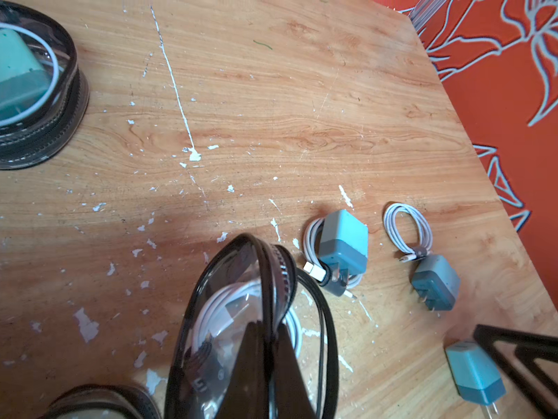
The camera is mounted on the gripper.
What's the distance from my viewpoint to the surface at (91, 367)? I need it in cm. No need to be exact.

14cm.

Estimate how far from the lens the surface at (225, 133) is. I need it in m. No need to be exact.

0.24m.

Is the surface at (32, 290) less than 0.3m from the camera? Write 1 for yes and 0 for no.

1

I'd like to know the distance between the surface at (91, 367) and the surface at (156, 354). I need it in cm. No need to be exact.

4cm.

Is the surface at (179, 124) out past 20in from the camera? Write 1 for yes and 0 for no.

0

